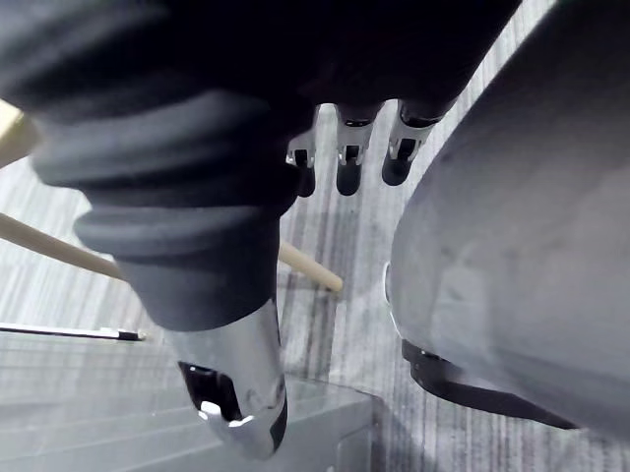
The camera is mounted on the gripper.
How far into the scene is the surface at x=267, y=418, counting from the camera (millimetres)? -> 74
Say whether the surface at x=543, y=101 is located less than 37mm from the camera that shot this. Write 1 for yes and 0 for no. -> 0
Quick one: the surface at x=375, y=211 or the surface at x=538, y=306, which is farther out from the camera? -> surface at x=375, y=211
